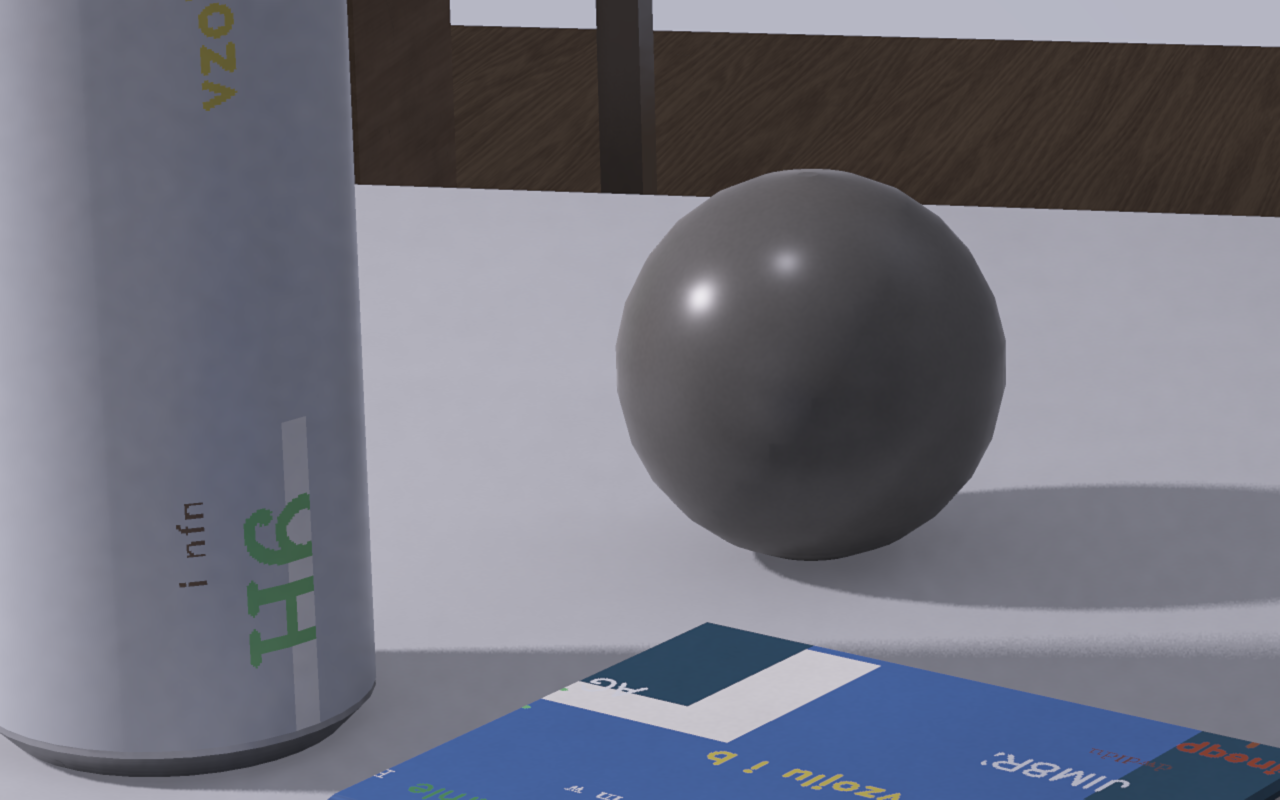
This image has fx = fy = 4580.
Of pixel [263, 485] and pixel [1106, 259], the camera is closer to pixel [263, 485].
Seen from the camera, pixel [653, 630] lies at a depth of 0.641 metres.
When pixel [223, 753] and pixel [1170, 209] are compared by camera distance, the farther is pixel [1170, 209].
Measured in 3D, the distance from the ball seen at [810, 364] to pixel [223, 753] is 0.105 metres.
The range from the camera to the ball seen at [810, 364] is 0.637 metres.
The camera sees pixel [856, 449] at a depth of 0.640 metres.
